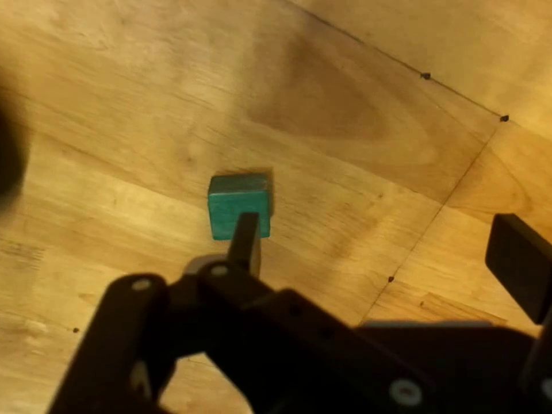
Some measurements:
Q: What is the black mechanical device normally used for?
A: Gripping and picking up objects
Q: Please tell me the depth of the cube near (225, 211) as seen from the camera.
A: 27.9 centimeters
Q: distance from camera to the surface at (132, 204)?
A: 30.4 centimeters
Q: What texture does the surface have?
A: It has a visible wood grain with light and darker brown tones.
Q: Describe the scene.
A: A small green block sits on a light wooden surface marked with thin dark lines and dots. Black gripper parts reach in from the bottom and right edges of the view, and a dark blurry shape is at the left edge.
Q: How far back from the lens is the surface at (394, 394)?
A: 6.7 centimeters
